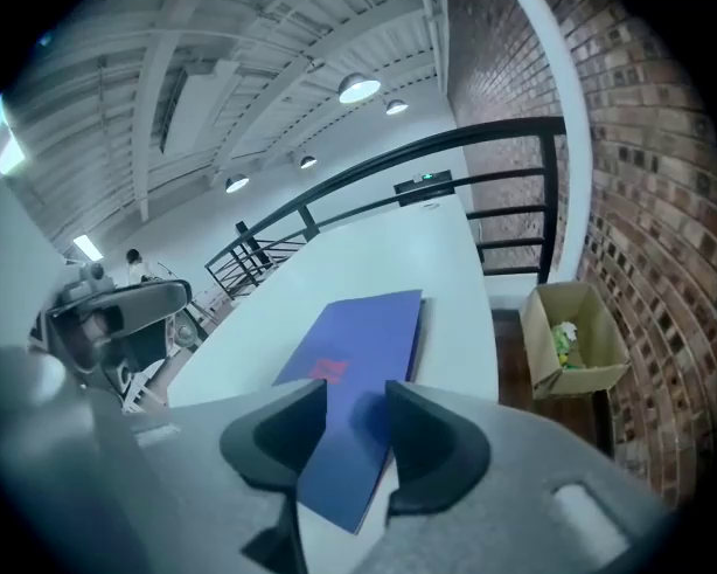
In this picture, how far from the camera is point [343, 153]? Tell me briefly.
=> Roughly 502.8cm.
In this picture, how far from the camera is the cover at [356, 343]? Tell me briefly.
=> Roughly 18.5cm.
In this picture, how far from the camera is point [253, 177]? Tell me briefly.
=> Roughly 443.0cm.
